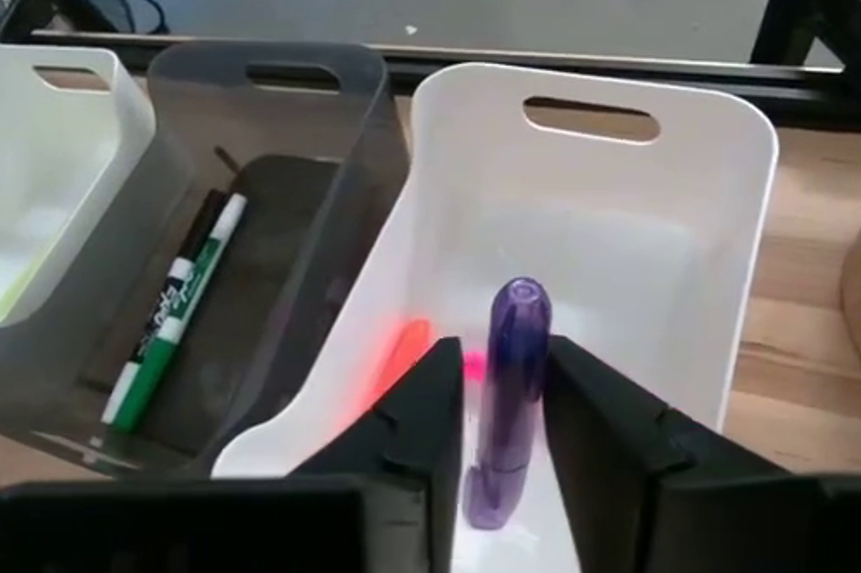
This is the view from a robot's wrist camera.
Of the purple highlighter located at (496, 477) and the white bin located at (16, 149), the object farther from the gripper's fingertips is the white bin.
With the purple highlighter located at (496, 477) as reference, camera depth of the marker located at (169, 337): farther.
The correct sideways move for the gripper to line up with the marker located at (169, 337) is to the left.
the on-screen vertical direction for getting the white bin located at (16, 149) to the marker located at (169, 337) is down
